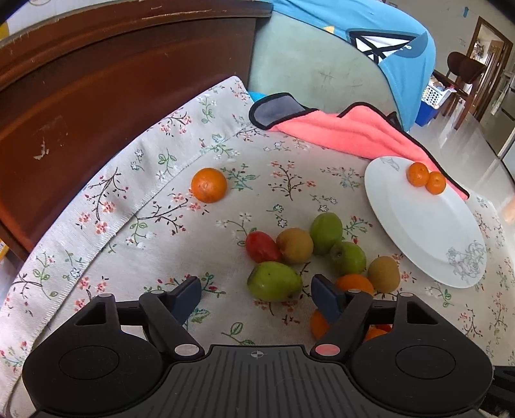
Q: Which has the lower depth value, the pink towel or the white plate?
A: The white plate, it seems.
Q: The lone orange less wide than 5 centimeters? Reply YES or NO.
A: YES
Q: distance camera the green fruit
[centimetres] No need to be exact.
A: Looks like 15 centimeters.
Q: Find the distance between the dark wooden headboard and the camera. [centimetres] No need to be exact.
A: Its depth is about 16 centimeters.
